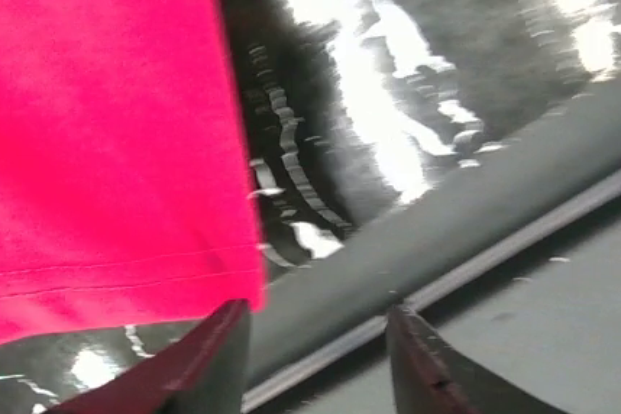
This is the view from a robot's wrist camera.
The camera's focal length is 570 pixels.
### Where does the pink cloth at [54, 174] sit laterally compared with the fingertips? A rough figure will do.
6 centimetres to the left

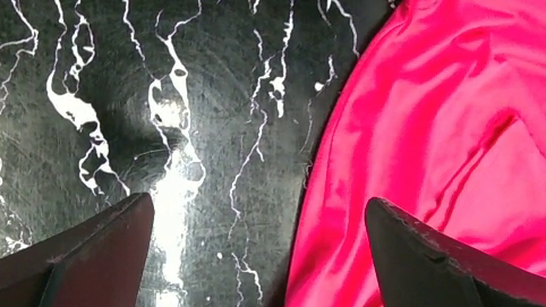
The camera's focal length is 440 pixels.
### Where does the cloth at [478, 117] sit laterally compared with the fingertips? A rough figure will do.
18 centimetres to the right

